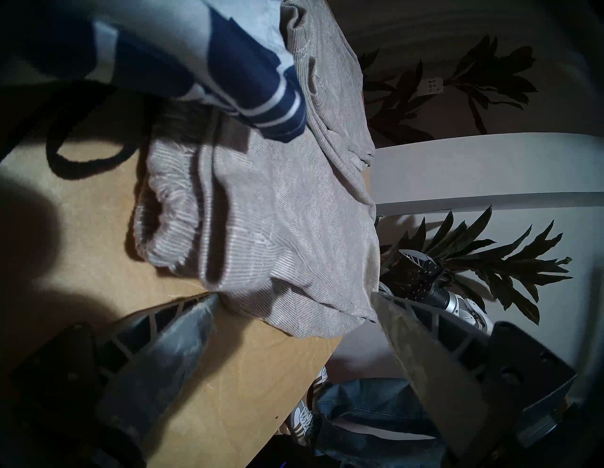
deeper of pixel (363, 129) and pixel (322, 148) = pixel (363, 129)
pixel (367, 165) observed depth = 19.5in
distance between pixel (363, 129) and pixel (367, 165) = 3.3in
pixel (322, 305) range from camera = 8.7in
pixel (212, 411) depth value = 4.3in
